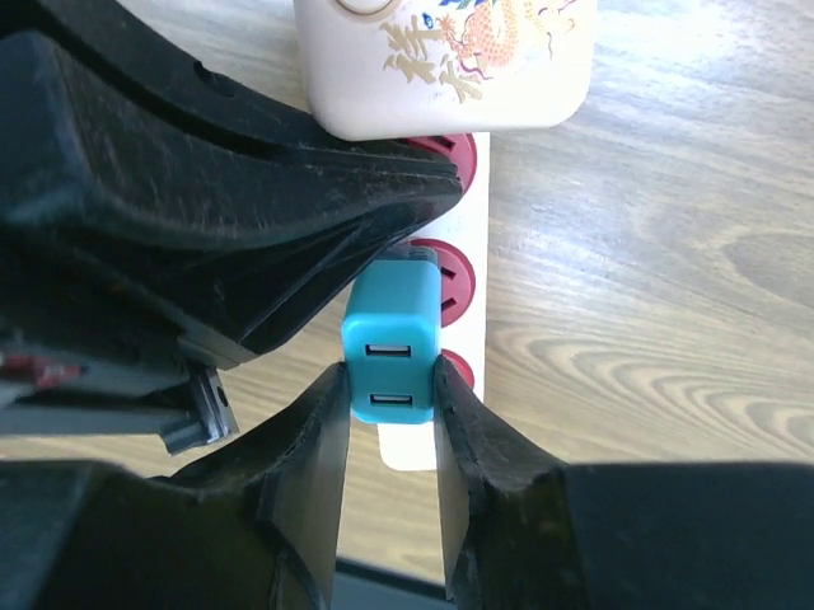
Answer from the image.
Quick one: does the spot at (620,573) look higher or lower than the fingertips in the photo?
The spot at (620,573) is lower in the photo.
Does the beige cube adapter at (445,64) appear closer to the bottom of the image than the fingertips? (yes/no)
No.
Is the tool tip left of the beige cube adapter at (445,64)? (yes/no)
yes
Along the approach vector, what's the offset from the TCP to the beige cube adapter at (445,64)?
I'd say 15 mm.
